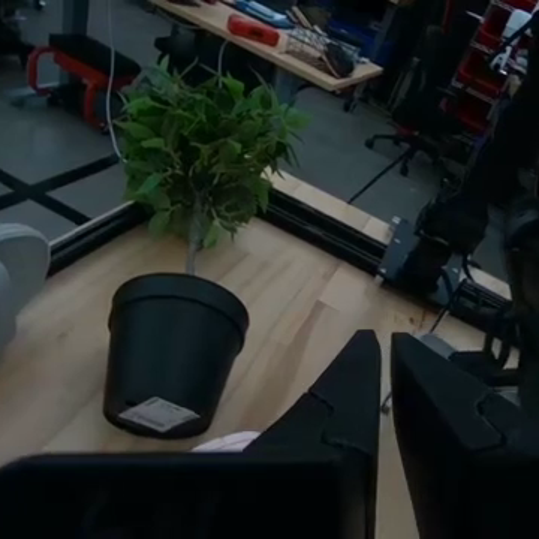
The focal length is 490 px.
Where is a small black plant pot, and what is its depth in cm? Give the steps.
Pixel: (177, 316)
Edges: (170, 438), (182, 274)
Size in the image = √((182 − 170)² + (438 − 274)²) = 164 px
Real size ≈ 13.3 cm
Depth = focal length × real size / size in the image = 490 × 13.3 / 164 = 39.7 cm
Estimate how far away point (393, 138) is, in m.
3.935
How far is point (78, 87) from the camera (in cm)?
248.7
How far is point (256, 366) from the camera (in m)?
0.509
